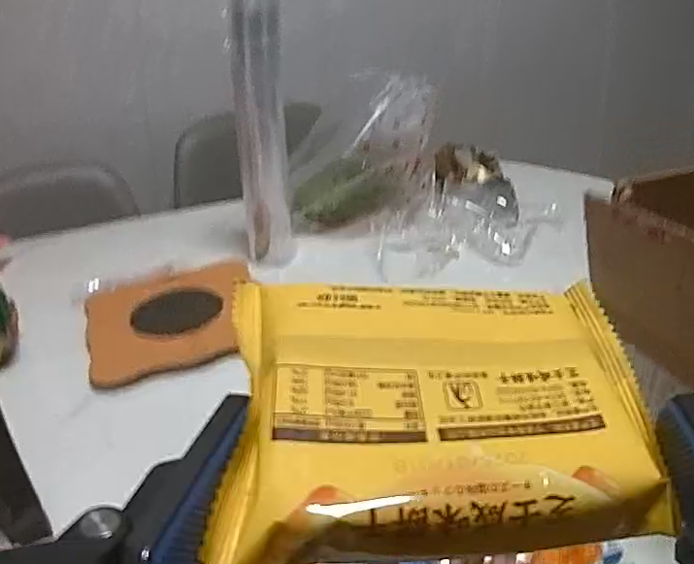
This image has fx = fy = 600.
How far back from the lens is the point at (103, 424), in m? About 0.438 m from the camera.
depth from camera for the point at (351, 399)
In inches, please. Close to 4.7 in.
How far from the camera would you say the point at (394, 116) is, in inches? Somewhere near 26.2 in.
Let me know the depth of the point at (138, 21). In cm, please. Roughly 109.5 cm from the viewpoint.
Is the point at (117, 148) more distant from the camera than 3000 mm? Nope.
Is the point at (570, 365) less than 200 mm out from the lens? Yep.
